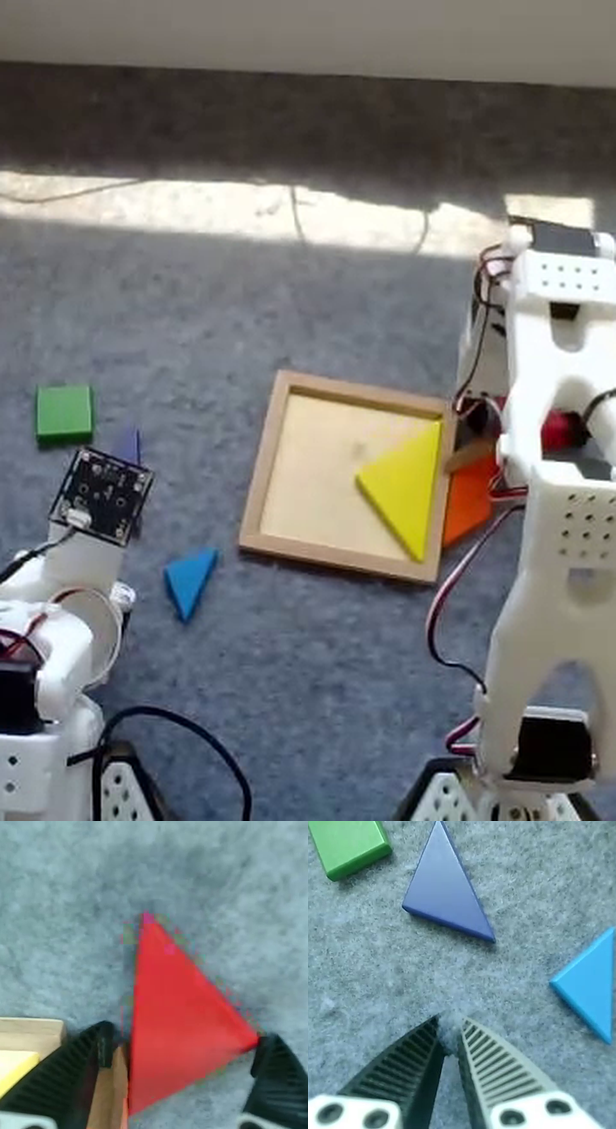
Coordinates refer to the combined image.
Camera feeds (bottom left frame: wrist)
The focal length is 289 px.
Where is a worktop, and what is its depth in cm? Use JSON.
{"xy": [14, 898], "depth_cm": 8.5}
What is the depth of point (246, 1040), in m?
0.106
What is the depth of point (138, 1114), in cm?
14.7
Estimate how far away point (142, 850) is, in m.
0.077
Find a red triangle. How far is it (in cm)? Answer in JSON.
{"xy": [181, 1007], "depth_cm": 10.0}
